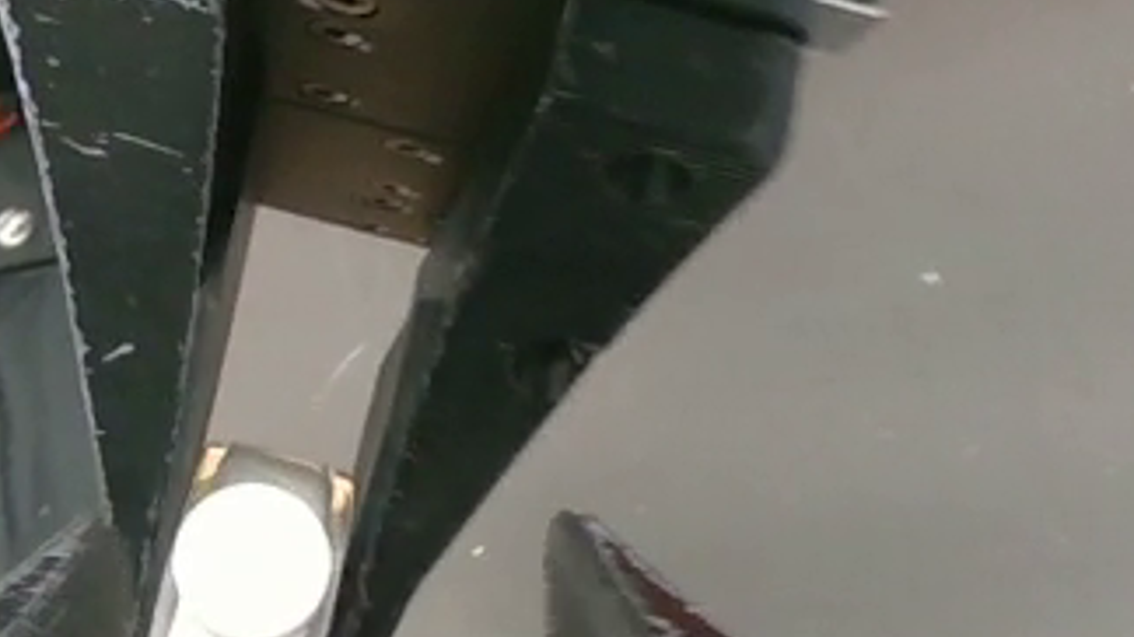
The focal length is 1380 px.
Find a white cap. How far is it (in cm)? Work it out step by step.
Pixel: (246, 558)
Edges: (216, 635), (288, 491)
Size in the image = sqrt((288 - 216)^2 + (635 - 491)^2) = 161 px
Real size ≈ 1.6 cm
Distance = focal length * real size / size in the image = 1380 * 1.6 / 161 = 13.7 cm
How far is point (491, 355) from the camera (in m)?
0.150
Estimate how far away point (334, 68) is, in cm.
14.9
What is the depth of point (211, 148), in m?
0.134
